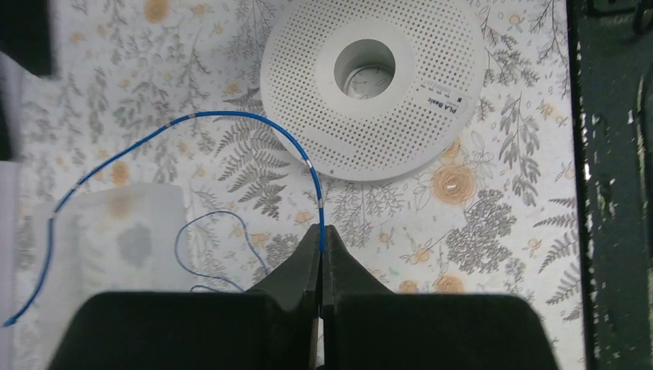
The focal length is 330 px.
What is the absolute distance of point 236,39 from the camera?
0.402 m

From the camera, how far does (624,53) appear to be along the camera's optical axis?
0.301 m

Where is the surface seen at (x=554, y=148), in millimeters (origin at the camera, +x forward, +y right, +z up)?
(313, 216, 38)

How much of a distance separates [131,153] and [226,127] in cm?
14.2

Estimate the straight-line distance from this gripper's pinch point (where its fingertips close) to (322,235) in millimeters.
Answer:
20

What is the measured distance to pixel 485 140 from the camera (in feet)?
1.077

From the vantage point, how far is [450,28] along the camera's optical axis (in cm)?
27.7

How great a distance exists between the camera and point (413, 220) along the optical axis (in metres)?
0.342

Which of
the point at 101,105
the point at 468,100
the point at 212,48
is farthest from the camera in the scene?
the point at 101,105

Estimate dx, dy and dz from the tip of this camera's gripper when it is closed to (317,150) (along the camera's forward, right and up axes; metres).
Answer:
(0.153, -0.007, 0.053)

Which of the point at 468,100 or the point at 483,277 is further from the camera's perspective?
the point at 483,277

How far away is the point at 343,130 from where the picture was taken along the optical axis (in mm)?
296

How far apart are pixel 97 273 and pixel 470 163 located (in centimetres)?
48.3

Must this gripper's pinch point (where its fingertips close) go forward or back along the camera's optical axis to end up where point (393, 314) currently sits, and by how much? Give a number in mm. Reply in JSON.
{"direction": "back", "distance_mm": 117}

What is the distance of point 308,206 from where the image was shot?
0.370 metres

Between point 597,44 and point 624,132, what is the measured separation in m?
0.086

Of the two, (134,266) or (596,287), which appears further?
(134,266)

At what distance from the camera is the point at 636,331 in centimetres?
28.9

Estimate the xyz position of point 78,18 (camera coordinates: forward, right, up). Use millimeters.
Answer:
(467, -355, 241)

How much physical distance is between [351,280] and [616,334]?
0.343 meters

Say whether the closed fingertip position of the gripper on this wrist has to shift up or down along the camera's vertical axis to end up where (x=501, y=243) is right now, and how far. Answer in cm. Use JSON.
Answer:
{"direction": "down", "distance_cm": 3.4}

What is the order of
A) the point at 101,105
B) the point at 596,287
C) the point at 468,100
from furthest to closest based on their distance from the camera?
1. the point at 101,105
2. the point at 596,287
3. the point at 468,100

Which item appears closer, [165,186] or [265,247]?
[265,247]

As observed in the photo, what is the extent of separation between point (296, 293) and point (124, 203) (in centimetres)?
44.0

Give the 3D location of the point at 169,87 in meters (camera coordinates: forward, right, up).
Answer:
(0.423, -0.205, 0.130)

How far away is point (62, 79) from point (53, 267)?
26.5cm

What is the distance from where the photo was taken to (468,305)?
0.033 metres
